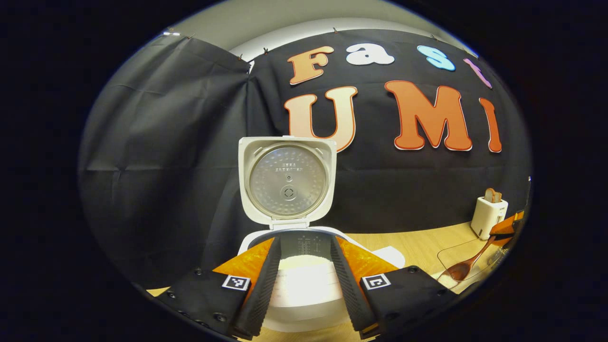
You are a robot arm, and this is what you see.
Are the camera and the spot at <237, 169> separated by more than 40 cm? yes
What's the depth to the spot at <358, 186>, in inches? About 21.1 in from the camera.
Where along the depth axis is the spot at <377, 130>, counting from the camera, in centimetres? Maybe 46.7 cm.
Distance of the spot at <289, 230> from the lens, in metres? Roughly 0.351 m.
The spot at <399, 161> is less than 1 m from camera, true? yes
